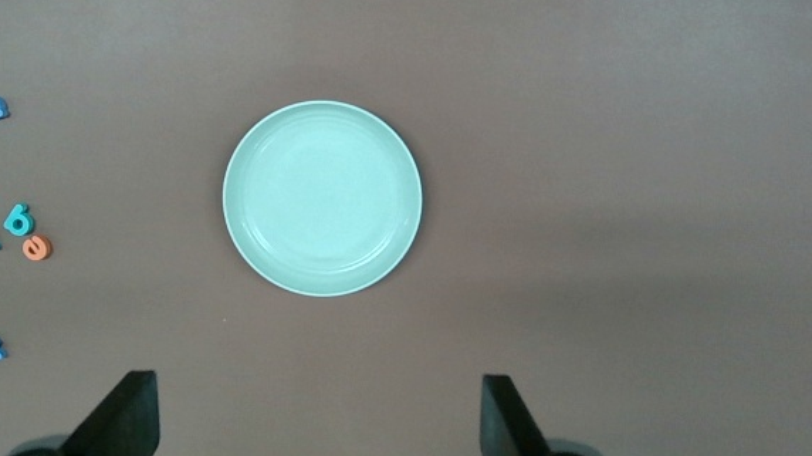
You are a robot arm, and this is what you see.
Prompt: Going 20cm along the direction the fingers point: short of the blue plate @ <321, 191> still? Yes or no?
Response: yes

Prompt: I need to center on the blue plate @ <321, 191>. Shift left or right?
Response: I'm going with left.

